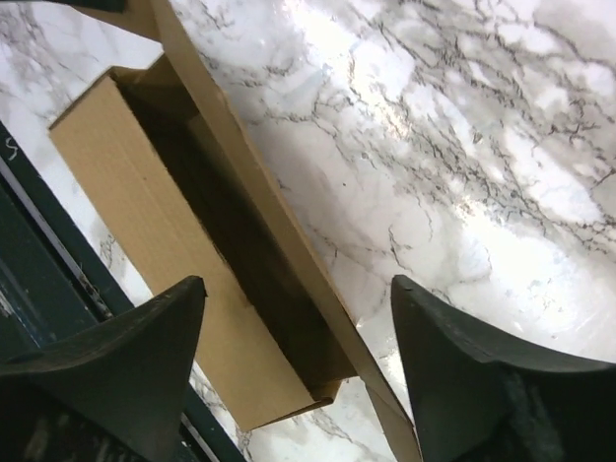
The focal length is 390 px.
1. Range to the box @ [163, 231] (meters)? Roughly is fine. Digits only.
0.18
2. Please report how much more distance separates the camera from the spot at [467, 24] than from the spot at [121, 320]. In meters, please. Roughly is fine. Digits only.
0.13
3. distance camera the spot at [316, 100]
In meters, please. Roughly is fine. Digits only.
0.26
